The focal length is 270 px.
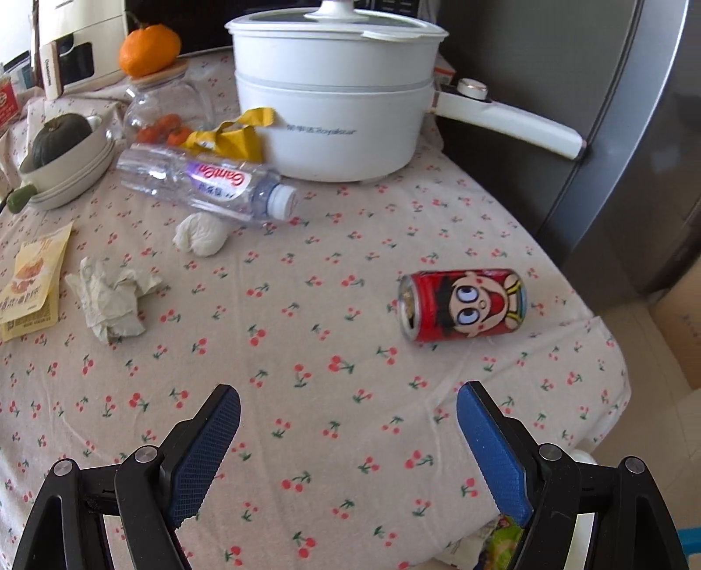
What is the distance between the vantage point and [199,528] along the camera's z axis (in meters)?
0.143

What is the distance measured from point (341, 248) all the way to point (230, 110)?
32.6cm

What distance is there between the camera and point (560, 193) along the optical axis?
1.191 ft

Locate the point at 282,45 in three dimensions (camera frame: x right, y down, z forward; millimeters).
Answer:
(-58, -212, 197)

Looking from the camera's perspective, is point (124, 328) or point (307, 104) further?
point (307, 104)

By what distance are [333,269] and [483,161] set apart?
440mm

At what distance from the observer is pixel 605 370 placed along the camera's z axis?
0.210 meters

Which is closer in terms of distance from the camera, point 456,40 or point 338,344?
point 338,344

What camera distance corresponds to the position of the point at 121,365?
19.3 cm

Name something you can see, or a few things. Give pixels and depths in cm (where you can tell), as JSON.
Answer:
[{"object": "red drink can", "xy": [465, 304], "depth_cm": 19.4}, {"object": "yellow wrapper", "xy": [237, 135], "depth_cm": 26.3}, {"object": "clear plastic bottle", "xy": [202, 183]}, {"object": "white electric pot", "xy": [337, 100], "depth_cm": 23.9}]

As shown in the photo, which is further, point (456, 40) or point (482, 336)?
point (456, 40)

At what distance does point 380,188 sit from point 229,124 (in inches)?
6.95

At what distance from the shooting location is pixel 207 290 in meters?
0.242

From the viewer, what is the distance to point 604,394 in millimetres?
198

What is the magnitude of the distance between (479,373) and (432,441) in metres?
0.061

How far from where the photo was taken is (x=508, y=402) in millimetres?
196

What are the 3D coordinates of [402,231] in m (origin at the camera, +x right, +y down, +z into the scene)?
(0.050, -0.059, 0.291)

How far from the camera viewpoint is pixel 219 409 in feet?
0.298
